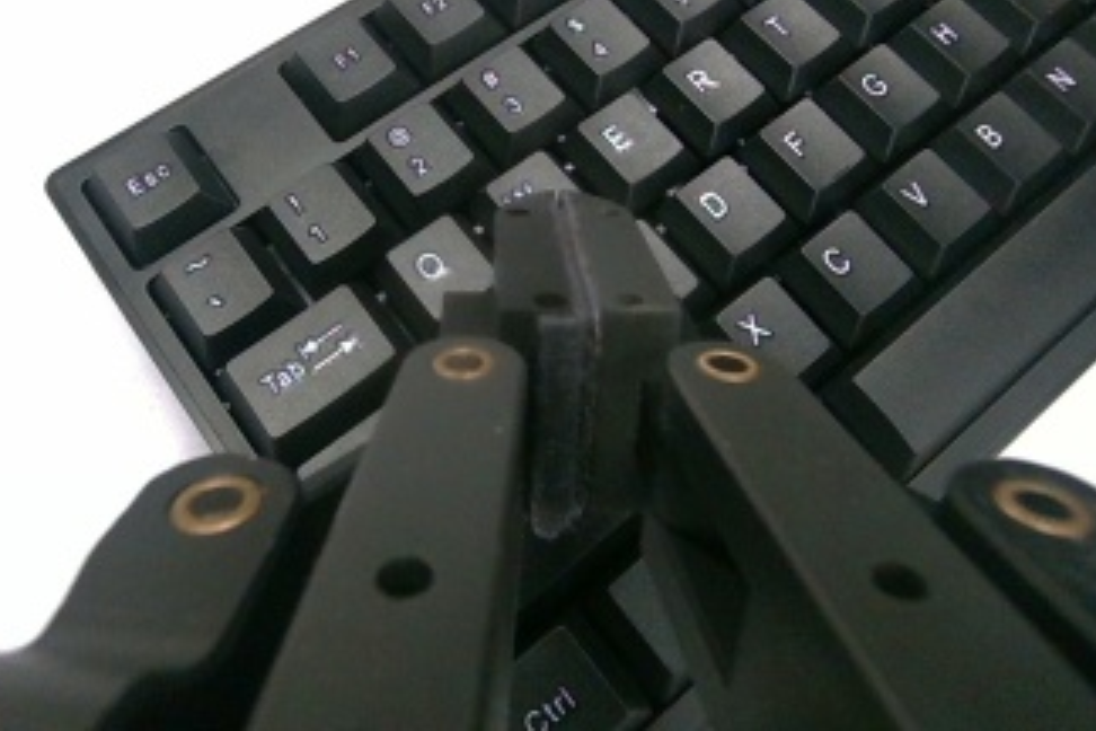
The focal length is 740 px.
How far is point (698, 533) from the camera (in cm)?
7.5
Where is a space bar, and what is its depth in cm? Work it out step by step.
Location: (935, 377)
Edges: (1021, 231), (1087, 308)
Size in pixels = sqrt((1087 - 1021)**2 + (308 - 231)**2) = 101 px
Actual size ~ 1.5 cm
Distance = focal length * actual size / size in pixels = 740 * 1.5 / 101 = 11.0 cm
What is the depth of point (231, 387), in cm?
10.7
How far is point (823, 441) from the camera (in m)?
0.067
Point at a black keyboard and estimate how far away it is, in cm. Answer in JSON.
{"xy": [891, 113], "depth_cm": 12.3}
